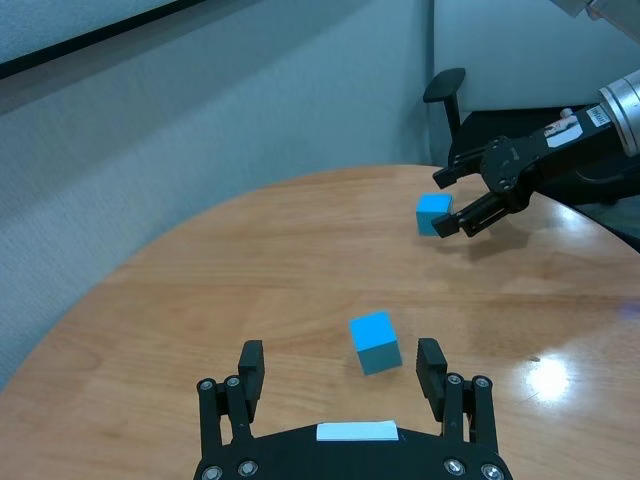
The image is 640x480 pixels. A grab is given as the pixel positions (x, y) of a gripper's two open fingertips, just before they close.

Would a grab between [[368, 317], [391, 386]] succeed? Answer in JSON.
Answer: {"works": true}

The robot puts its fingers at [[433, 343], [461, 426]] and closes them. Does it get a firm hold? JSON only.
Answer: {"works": false, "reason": "misses"}

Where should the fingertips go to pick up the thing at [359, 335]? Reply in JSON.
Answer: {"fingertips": [[344, 358], [410, 340]]}

